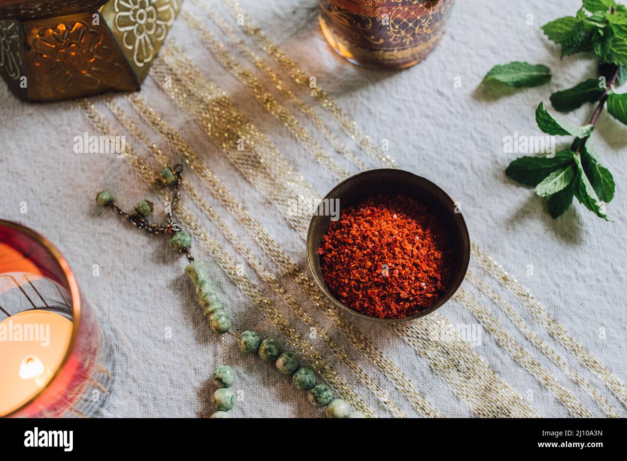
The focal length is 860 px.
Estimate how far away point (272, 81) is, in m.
0.41
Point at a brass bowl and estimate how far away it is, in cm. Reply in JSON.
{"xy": [390, 187], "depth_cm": 38.3}
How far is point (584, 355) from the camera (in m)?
0.39
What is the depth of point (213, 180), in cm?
40.4
